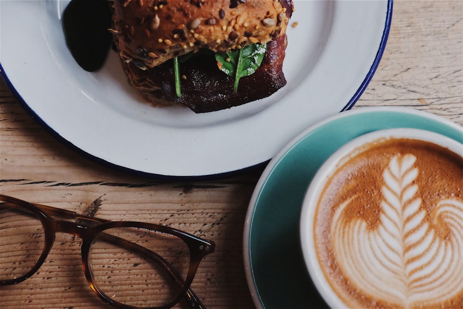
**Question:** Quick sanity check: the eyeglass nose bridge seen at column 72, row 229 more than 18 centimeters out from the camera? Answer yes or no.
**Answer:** yes

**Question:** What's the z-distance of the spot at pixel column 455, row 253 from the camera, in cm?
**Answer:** I'd estimate 22.6 centimeters.

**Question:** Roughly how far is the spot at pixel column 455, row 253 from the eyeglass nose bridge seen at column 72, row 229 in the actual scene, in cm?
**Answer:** The distance is about 16.8 centimeters.

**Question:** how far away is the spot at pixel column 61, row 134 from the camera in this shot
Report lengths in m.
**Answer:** It's roughly 0.271 meters from the lens.

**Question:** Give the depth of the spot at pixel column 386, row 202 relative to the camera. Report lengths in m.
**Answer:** About 0.229 meters from the camera.

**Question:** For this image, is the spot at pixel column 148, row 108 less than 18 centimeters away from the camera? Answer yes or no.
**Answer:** no

